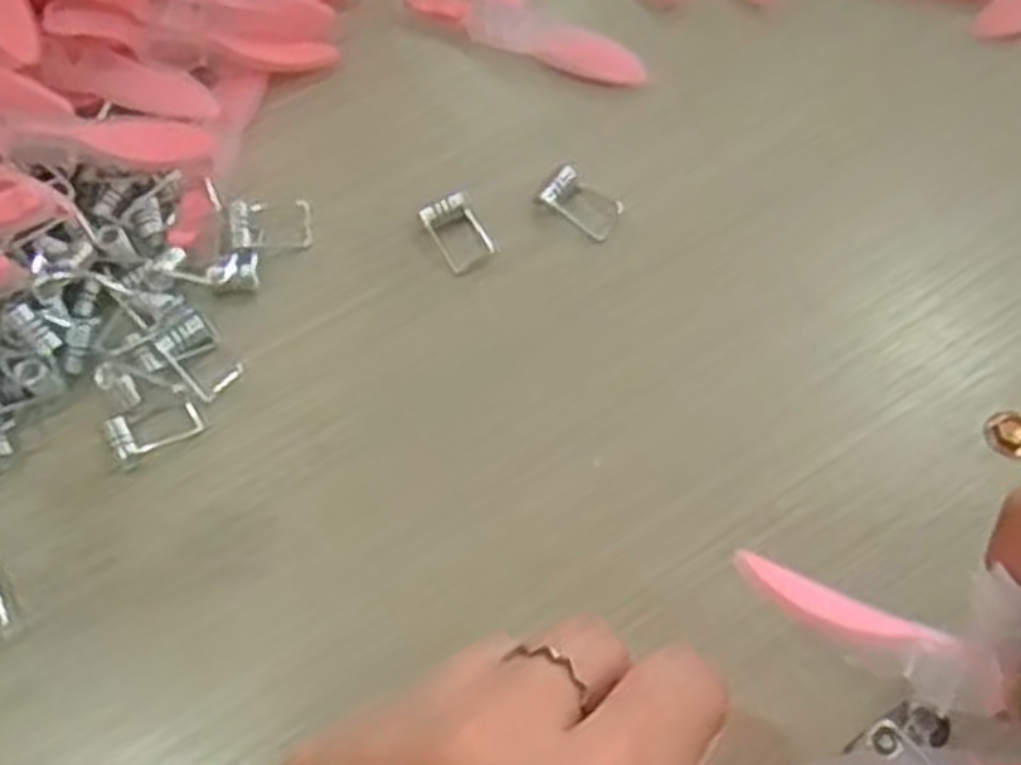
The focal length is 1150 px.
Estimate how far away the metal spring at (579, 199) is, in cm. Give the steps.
Endpoints: (544, 182), (613, 228)
True size ≈ 2.3 cm
Size in pixels = √((613 − 544)² + (228 − 182)²) = 83 px
Distance = focal length × true size / size in pixels = 1150 × 2.3 / 83 = 31.9 cm
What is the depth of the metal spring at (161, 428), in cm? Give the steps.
Endpoints: (109, 446), (198, 407)
True size ≈ 2.5 cm
Size in pixels = √((198 − 109)² + (446 − 407)²) = 97 px
Distance = focal length × true size / size in pixels = 1150 × 2.5 / 97 = 29.6 cm
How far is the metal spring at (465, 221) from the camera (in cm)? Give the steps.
Endpoints: (431, 202), (474, 269)
True size ≈ 2.2 cm
Size in pixels = √((474 − 431)² + (269 − 202)²) = 80 px
Distance = focal length × true size / size in pixels = 1150 × 2.2 / 80 = 31.6 cm
